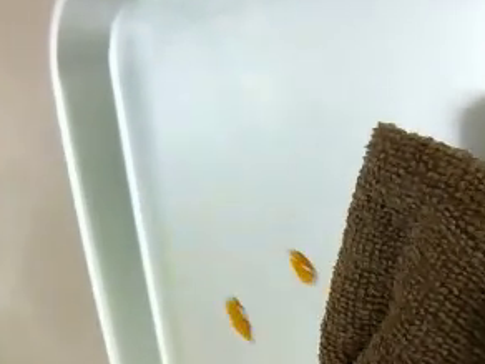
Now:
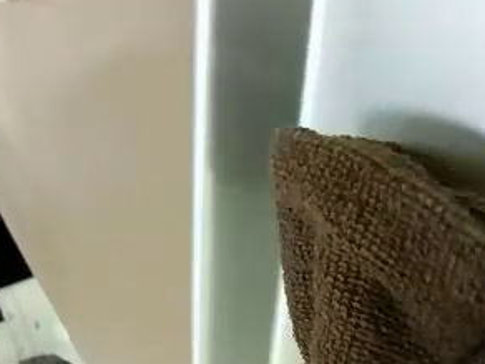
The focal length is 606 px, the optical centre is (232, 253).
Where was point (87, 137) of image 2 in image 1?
[37, 266]
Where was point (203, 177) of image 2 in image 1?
[82, 237]
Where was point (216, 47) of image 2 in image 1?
[73, 163]
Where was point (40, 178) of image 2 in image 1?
[14, 320]
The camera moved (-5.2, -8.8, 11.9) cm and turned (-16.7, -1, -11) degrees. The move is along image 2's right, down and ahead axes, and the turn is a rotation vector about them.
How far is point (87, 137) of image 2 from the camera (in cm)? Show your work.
Same point in image 1: (37, 266)
Lens distortion: too large to triangulate
Depth by eye ≈ 33.5 cm
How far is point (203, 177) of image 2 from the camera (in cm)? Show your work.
Same point in image 1: (82, 237)
Lens distortion: small
With the camera's turn undone = (82, 237) rotated by (16.7, 1, 11) degrees = (108, 25)
Parallax in y = 25 - 177 = -152 px
Pixels from centre = 25 - 253 = -228 px
Depth = (focal length × move down - pixels from centre × move ahead) / parallax = (606 × (-8.8) - (-228) × 11.9) / (-152) = (-5332.8 - (-2713.2)) / (-152) = -2619.6 / (-152) = 17.2 cm
